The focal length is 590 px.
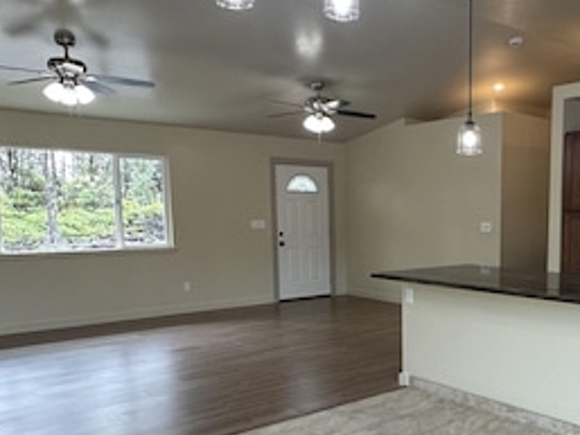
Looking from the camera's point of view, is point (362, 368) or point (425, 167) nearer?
point (362, 368)

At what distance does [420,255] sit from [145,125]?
375 centimetres

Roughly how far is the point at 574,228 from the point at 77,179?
221 inches

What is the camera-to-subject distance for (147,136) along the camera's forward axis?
7.94 m

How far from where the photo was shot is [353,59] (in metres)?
5.80

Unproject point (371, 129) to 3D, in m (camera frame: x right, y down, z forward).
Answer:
(1.24, -1.21, 8.47)

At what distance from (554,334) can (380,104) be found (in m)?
4.62

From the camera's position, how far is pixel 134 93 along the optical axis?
6596 mm

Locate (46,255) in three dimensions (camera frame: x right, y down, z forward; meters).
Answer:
(-2.54, 0.49, 7.42)

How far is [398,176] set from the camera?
811cm

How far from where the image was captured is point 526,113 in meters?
7.31

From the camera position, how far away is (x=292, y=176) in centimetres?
887

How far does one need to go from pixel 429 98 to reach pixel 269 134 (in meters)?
2.42

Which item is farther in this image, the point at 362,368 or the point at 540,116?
the point at 540,116

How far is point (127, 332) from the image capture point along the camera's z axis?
7025mm

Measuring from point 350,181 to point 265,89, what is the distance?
2779 mm

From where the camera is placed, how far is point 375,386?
437 cm

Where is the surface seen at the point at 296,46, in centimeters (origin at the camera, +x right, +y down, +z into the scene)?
(15, -148, 552)

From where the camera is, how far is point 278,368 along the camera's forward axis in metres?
5.06

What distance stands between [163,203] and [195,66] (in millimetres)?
2542
